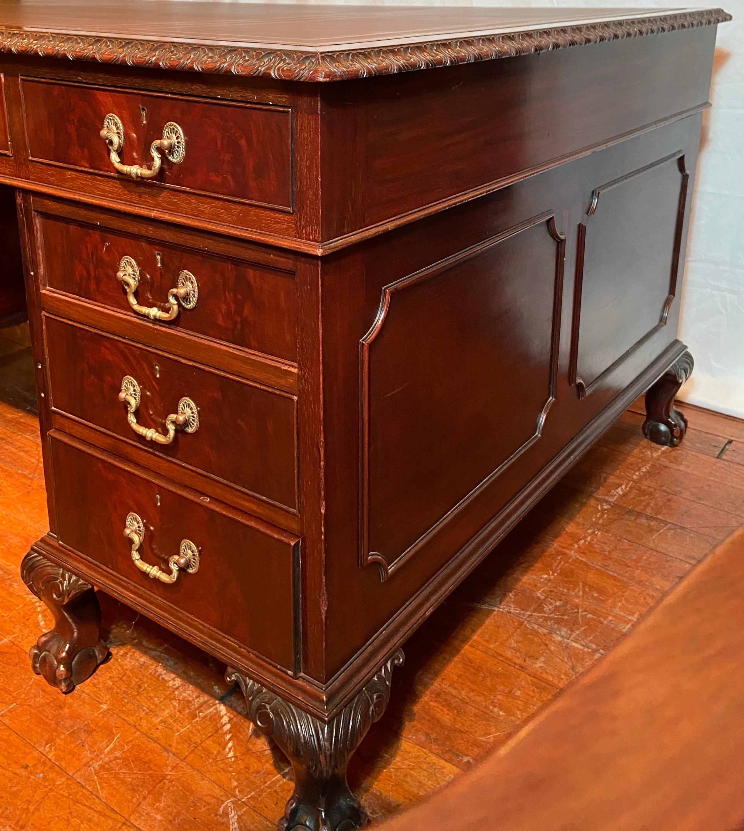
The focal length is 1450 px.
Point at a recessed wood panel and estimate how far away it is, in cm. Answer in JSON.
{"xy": [456, 382], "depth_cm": 189.8}
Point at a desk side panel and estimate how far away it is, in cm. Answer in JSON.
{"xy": [488, 371], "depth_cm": 198.0}
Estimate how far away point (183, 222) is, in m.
1.666
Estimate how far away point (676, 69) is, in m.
2.351
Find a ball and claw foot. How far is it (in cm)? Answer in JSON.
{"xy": [69, 628], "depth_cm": 211.1}
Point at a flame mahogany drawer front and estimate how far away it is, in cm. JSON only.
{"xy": [143, 118], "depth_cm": 165.5}
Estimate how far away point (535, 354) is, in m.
2.123
